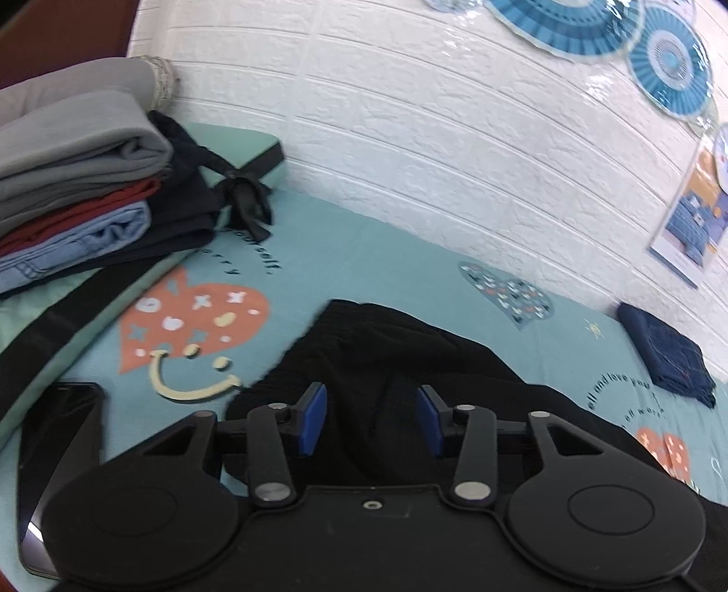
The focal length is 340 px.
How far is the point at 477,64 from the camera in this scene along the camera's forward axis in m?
0.385

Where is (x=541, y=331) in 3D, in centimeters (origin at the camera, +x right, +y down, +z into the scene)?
(21.9, 2.7, 39.9)

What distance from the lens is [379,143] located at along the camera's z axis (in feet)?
1.615

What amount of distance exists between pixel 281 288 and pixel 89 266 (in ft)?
0.611

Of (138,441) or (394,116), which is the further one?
(394,116)

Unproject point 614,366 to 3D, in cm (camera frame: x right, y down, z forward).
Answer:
(34.8, 8.0, 39.0)

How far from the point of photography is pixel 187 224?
26.4cm

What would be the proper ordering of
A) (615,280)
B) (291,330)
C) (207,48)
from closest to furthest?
(291,330) → (207,48) → (615,280)

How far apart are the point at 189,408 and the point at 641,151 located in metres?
0.691

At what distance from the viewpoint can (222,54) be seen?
0.422 metres

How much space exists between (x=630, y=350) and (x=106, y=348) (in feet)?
2.249

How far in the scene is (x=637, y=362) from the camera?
1.372 feet

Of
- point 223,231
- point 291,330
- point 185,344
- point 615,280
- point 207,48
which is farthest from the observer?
point 615,280

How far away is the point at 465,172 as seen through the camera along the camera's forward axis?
492mm

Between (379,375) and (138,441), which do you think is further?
(379,375)

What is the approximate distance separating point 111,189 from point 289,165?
388 mm

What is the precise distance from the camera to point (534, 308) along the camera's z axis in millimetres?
440

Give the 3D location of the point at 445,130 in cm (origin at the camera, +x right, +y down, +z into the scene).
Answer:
(11.2, -27.7, 46.0)

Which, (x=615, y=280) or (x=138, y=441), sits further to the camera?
(x=615, y=280)

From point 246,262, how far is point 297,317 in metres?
0.092

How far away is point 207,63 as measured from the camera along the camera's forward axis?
1.416ft

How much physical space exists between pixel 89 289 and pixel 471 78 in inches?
21.11

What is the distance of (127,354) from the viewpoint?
20.6 centimetres
